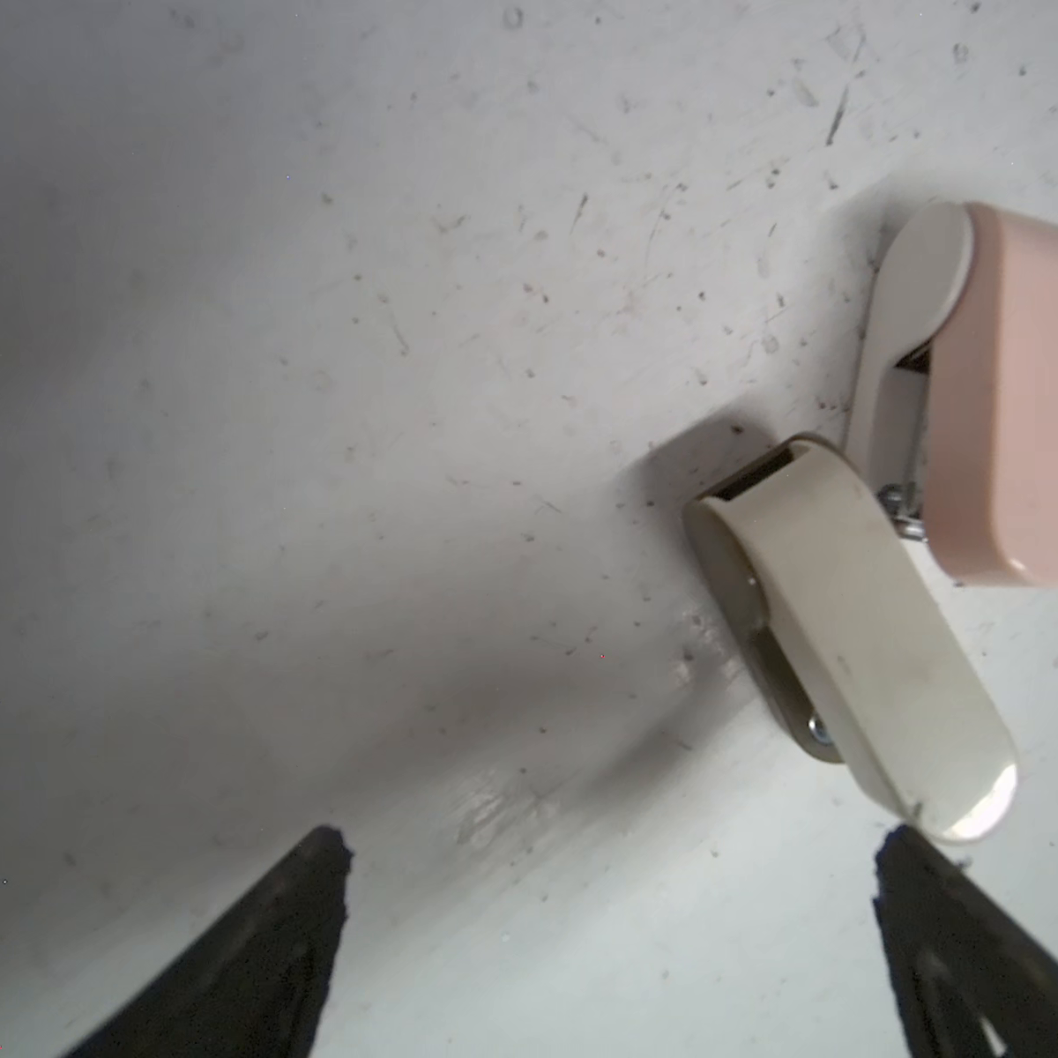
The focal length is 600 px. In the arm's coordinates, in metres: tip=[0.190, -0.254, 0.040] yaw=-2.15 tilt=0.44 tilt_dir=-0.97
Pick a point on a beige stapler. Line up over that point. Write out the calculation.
Beige stapler: at (846, 622)
Spot straight below the gripper: (575, 763)
Offset right in the picture: about 0.040 m
Offset up in the picture: about 0.034 m
Picture right, in the arm's axes = (cos(yaw), sin(yaw)) = (cos(-2.15), sin(-2.15)) = (-0.547, -0.837)
Picture up, in the arm's axes = (-sin(yaw), cos(yaw)) = (0.837, -0.547)
Move = offset right * picture right + offset up * picture up = 0.040 * (-0.547, -0.837) + 0.034 * (0.837, -0.547) = (0.007, -0.052) m
Goal = tip + move = (0.190, -0.254) + (0.007, -0.052) = (0.197, -0.306) m
Distance to move = sqrt(0.007^2 + (-0.052)^2) = 0.052 m
Lined up already (within 0.02 m)? 0.052 >= 0.02, so no
